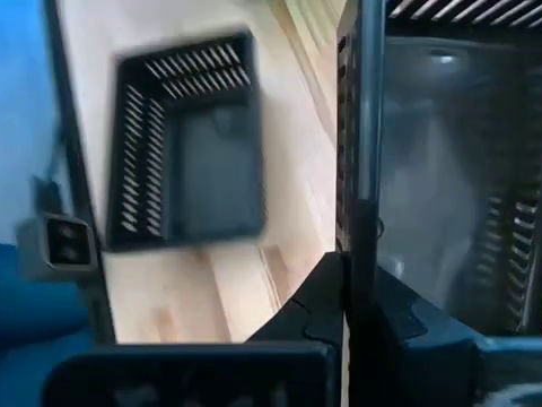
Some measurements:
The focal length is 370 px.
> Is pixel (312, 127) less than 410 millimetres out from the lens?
yes
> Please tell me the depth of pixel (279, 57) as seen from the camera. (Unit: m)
about 0.324 metres
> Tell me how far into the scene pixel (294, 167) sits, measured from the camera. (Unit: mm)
about 296 millimetres
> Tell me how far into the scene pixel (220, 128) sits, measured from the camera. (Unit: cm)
about 32.3 centimetres
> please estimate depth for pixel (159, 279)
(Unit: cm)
about 30.7 centimetres
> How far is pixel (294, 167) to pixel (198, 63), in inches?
about 4.4 inches
